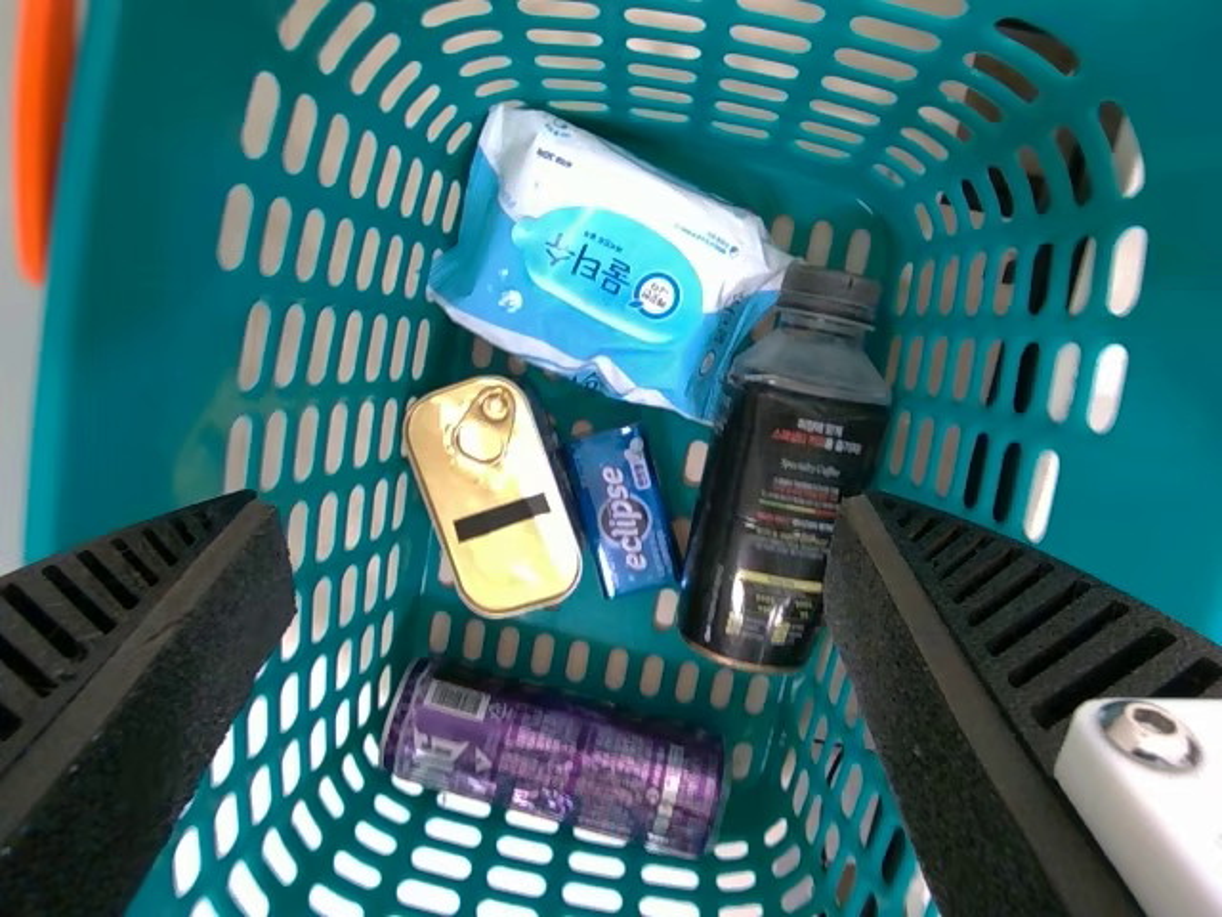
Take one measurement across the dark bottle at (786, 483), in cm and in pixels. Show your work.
Physical size ≈ 16.3 cm
Endpoints: (739, 669), (841, 273)
Size in the image = √((841 - 739)² + (669 - 273)²) = 409 px
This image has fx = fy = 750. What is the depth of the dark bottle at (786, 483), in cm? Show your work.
Distance from the camera = focal length × physical size / size in the image = 750 × 16.3 / 409 = 29.9 cm
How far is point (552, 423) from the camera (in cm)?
35.5
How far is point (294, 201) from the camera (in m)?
0.219
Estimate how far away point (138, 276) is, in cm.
16.8
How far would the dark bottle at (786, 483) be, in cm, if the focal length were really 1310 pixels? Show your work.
Distance from the camera = focal length × physical size / size in the image = 1310 × 16.3 / 409 = 52.2 cm
